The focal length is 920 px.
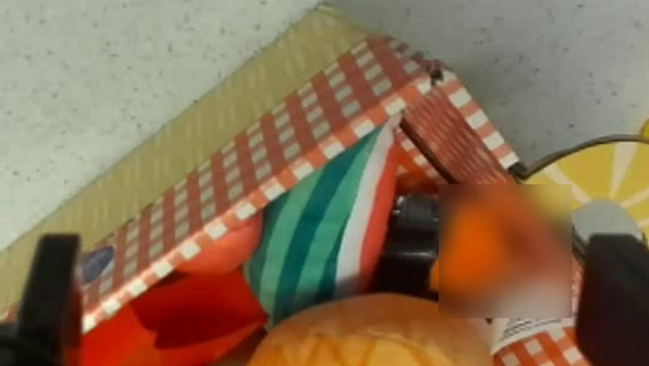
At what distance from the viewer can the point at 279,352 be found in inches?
12.94

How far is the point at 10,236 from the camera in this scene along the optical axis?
38.1cm

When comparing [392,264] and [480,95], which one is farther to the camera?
[480,95]

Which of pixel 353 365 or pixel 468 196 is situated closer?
pixel 353 365

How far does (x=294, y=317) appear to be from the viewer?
342mm

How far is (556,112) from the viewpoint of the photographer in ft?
1.387

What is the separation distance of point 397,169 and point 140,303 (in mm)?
109

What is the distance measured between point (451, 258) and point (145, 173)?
124 mm

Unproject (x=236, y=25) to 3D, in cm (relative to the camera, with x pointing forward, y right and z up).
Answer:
(35.0, -3.4, 6.0)

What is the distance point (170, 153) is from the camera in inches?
13.38

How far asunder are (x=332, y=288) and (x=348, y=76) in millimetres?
97

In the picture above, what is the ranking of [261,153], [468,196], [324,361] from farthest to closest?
1. [468,196]
2. [324,361]
3. [261,153]

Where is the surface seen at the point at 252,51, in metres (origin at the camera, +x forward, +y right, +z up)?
(0.359, -0.028, 0.051)

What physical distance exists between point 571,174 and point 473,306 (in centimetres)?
8.5

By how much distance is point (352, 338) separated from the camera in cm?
31.5

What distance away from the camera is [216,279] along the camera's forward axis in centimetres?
38.1

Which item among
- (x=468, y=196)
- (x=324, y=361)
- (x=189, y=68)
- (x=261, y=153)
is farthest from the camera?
(x=468, y=196)

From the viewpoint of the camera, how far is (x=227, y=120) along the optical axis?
33.0 centimetres

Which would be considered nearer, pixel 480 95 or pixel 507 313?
pixel 507 313

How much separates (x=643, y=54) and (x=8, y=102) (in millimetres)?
262

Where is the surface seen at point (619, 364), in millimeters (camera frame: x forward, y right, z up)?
(158, 45, -28)

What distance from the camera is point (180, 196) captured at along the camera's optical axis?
0.305 meters

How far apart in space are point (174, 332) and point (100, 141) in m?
0.082
